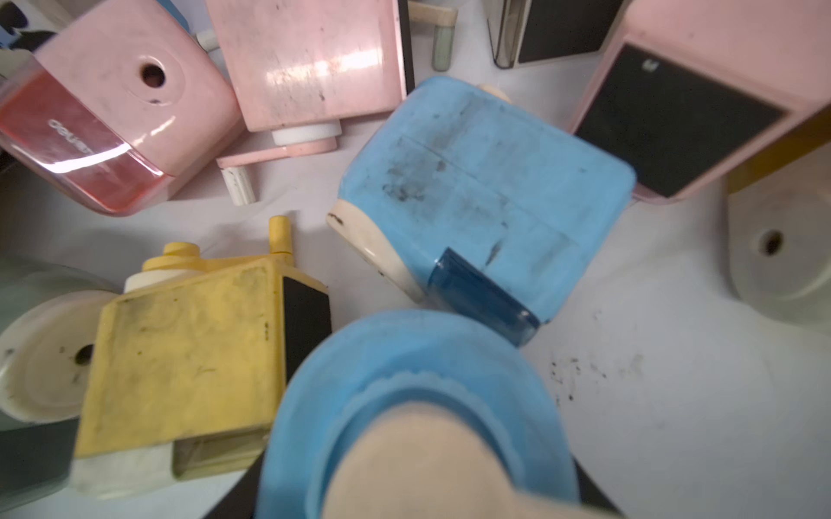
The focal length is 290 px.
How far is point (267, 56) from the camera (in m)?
0.117
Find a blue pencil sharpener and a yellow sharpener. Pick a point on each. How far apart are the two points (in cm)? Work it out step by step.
Blue pencil sharpener: at (480, 206), depth ≈ 8.0 cm
Yellow sharpener: at (211, 328), depth ≈ 9.6 cm
Gap across the image ≈ 9.2 cm
Depth gap = 9.6 − 8.0 = 1.6 cm
Total distance = √(gap across the image² + depth gap²) = √(9.2² + 1.6²) = 9.3 cm
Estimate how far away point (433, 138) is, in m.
0.090
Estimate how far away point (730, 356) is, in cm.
10.6
